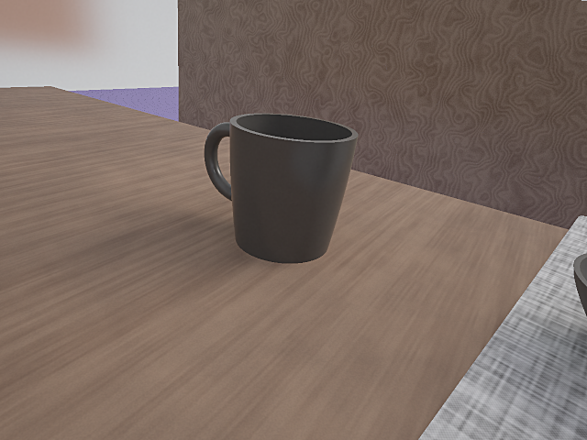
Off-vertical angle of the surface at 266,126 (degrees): 2
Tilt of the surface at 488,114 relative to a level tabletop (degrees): 90
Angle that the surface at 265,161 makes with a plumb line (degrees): 3
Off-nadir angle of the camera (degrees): 66
